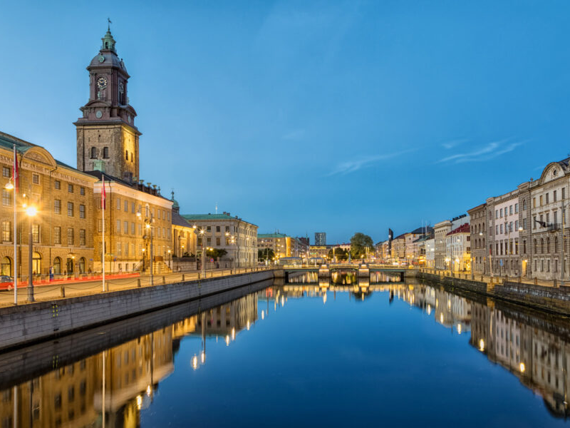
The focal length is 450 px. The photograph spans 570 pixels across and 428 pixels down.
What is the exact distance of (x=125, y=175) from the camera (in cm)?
7970

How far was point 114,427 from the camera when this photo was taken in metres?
15.6

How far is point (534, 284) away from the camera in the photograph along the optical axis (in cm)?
4633

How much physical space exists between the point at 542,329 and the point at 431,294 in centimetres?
3464

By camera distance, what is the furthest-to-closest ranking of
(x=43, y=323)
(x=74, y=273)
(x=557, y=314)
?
(x=74, y=273)
(x=557, y=314)
(x=43, y=323)

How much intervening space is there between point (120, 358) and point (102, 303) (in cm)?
889

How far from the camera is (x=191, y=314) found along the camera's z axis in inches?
1690

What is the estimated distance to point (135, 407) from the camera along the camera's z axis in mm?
17643

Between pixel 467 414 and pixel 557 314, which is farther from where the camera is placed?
pixel 557 314

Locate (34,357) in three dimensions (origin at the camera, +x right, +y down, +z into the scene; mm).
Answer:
(-12796, 7350, 23480)

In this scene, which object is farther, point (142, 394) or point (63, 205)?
point (63, 205)

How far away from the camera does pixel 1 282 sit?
34020 millimetres

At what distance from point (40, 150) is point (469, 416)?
154 ft

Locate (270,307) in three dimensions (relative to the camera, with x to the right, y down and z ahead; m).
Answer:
(-1.74, 11.24, 54.36)

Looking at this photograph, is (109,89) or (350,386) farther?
(109,89)

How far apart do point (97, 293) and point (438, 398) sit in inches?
968

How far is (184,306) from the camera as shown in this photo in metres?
47.8

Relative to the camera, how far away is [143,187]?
252 ft

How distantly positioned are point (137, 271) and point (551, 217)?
59153 millimetres

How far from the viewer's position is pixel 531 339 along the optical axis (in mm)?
30578

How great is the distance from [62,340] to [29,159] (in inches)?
1005

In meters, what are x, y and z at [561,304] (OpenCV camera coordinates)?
(24.44, 8.02, 38.71)

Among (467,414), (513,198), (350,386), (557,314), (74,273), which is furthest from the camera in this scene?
(513,198)
